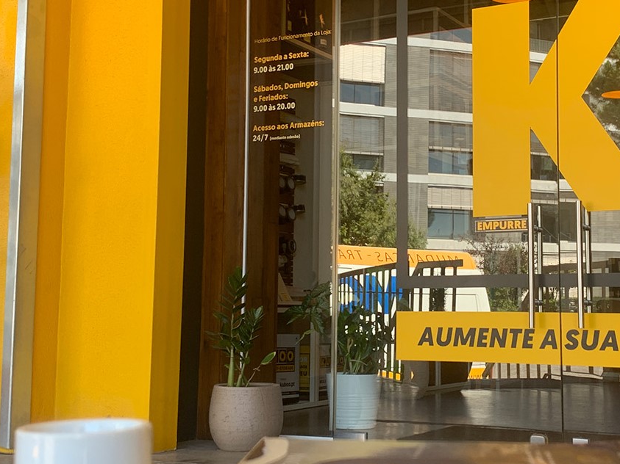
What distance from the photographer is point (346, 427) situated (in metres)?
4.51

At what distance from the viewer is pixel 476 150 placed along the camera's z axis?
4.31 metres

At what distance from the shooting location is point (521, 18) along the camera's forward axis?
4.25 meters

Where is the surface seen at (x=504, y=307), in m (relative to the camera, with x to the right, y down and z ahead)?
(0.97, 0.37, 4.11)

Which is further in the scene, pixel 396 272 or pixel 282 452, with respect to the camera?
pixel 396 272

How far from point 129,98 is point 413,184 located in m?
1.58

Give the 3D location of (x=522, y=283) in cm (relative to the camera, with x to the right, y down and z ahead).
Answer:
(105, 25, 407)

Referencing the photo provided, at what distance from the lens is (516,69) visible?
4.24 metres

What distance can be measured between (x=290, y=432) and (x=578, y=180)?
209 cm

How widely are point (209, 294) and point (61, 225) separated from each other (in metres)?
0.85

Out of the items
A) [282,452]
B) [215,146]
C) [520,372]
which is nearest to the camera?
[282,452]

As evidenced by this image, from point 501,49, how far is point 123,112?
2019 mm

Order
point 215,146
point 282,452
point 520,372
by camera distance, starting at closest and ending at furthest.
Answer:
point 282,452, point 520,372, point 215,146

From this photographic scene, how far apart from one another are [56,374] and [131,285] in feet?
2.10

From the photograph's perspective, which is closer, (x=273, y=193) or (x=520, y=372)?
(x=520, y=372)

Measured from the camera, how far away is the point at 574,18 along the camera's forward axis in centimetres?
414

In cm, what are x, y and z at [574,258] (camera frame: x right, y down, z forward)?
(127, 13, 397)

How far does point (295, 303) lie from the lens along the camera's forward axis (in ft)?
16.3

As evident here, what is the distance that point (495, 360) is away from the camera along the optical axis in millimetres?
4103

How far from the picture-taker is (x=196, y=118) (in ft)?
16.1

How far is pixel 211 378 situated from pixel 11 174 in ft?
4.86

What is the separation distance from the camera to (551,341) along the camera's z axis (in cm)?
398
